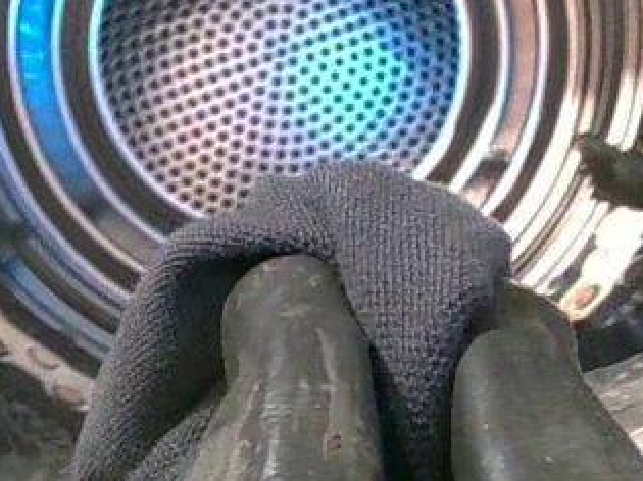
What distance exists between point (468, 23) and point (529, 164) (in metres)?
0.14

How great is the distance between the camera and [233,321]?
0.09 m

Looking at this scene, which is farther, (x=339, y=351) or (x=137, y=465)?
(x=137, y=465)

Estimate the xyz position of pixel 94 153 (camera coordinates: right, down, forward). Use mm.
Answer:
(-199, -76, 721)

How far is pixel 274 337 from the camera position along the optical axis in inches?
2.96

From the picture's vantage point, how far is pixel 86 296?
68.1 centimetres

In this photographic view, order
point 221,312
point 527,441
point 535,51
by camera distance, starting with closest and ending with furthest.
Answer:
point 527,441 → point 221,312 → point 535,51

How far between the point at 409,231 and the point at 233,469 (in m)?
0.03

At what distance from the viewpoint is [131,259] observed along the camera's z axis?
71.5cm

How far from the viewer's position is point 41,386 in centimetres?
62.1

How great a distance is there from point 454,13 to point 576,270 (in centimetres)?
24.7

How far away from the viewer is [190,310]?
0.326 feet

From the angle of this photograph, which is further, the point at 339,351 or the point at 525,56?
the point at 525,56

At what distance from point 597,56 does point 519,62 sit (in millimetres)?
66

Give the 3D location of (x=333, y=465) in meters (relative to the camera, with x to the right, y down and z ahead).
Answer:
(0.001, 0.017, 0.062)

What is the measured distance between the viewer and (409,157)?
74.8 centimetres

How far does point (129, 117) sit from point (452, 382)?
0.70 m

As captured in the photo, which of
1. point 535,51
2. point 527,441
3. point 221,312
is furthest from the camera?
point 535,51

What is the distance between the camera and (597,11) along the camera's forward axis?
660mm

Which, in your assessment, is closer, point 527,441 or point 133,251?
point 527,441

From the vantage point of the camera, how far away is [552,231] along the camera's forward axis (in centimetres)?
67.9

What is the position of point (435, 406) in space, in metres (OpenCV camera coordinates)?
(0.010, 0.015, 0.073)
